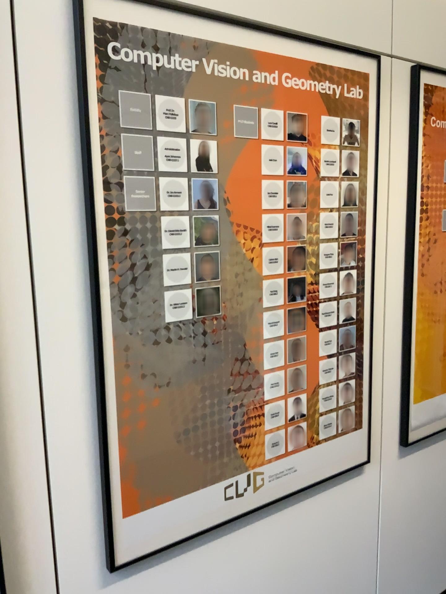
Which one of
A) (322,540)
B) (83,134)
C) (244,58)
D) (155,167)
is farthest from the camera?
(322,540)

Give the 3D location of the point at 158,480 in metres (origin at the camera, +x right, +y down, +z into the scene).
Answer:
(-0.16, 0.47, 1.23)

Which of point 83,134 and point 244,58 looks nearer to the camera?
point 83,134

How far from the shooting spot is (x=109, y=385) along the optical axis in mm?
1120

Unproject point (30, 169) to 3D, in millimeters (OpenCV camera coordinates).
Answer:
(-385, -243, 1000)

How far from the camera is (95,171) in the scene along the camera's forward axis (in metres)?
1.05

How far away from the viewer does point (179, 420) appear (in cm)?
124

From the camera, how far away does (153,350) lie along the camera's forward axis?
3.86 ft

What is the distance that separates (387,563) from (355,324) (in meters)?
0.98

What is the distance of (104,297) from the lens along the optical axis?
3.58 ft

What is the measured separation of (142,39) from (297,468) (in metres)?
1.22

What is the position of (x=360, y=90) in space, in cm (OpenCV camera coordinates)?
(41, -59, 147)

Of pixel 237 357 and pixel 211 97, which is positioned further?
pixel 237 357

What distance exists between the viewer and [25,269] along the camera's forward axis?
1.01 metres

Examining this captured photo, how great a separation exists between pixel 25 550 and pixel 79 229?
2.31ft

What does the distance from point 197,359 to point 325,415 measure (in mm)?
513

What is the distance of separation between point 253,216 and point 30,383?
667mm

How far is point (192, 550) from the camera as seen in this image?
1.33 m

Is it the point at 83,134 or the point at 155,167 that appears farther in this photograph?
the point at 155,167

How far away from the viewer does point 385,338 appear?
5.52 ft

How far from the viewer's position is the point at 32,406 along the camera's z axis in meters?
1.05

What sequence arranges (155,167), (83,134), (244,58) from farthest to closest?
(244,58) → (155,167) → (83,134)

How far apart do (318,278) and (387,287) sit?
0.34 metres
